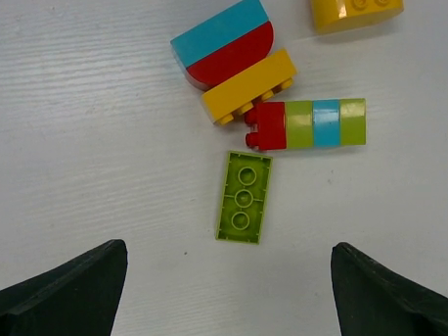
The yellow brick at <264, 79> closer than 10 inches to the fingertips? Return JSON. Answer: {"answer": true}
The lime-green brick at <298, 112> closer than 3 inches to the fingertips? Return JSON. Answer: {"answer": false}
The green brick at <246, 179> closer than 8 inches to the fingertips? Return JSON. Answer: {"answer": true}
